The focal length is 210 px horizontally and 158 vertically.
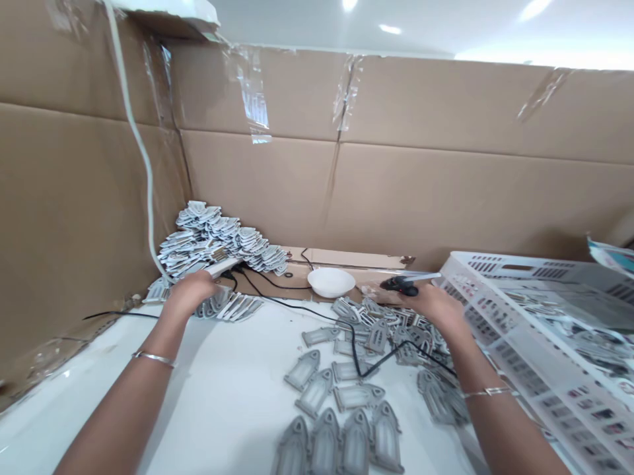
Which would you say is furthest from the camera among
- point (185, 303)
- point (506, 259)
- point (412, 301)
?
point (506, 259)

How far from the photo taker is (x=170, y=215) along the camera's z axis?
469mm

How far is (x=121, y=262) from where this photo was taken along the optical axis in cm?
38.3

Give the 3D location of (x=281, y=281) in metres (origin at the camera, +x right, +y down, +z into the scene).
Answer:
(-0.097, 0.157, 0.558)

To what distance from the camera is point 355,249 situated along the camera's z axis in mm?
636

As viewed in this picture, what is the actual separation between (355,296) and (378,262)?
0.240 metres

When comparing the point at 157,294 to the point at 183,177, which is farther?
the point at 183,177

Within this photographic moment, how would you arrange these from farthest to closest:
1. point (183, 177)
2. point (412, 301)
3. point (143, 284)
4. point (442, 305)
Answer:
point (183, 177)
point (143, 284)
point (412, 301)
point (442, 305)

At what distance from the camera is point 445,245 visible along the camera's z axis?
62.6 cm

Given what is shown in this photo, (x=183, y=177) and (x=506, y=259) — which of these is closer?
(x=183, y=177)

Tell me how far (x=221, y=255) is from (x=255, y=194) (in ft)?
0.736

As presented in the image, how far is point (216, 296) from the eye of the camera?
42.7 cm

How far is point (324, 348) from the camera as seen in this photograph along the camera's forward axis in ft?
1.264

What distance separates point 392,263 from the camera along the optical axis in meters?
0.727

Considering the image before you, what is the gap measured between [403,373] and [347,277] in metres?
0.254

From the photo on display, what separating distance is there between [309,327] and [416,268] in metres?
0.420

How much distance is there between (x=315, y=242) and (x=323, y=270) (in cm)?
11.7

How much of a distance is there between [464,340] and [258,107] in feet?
2.072

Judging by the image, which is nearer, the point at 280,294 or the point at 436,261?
the point at 280,294

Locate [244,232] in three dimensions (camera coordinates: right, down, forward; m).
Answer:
(-0.186, -0.016, 0.518)

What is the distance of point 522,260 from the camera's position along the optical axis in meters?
0.598

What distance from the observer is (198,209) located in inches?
18.85

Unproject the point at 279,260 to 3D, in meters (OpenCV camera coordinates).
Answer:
(-0.108, 0.088, 0.587)
